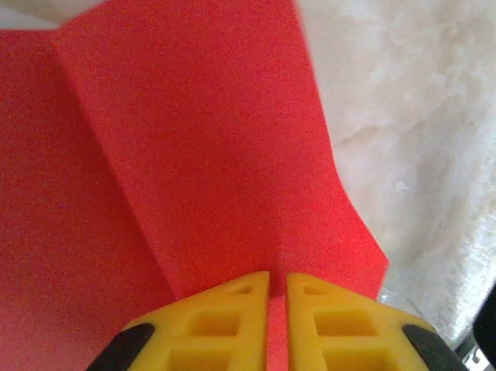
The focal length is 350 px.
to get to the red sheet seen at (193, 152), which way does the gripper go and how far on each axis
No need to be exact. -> left: 20mm; up: 39mm; forward: 3mm
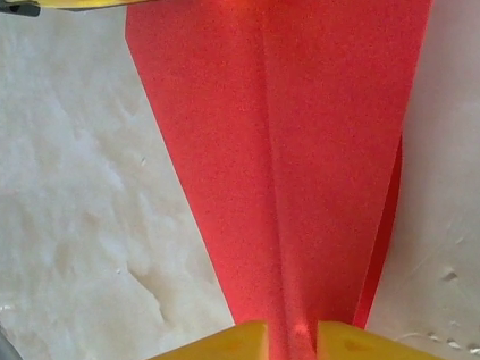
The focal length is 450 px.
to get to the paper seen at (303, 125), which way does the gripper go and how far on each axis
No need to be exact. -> right: 2mm; up: 38mm; forward: 28mm
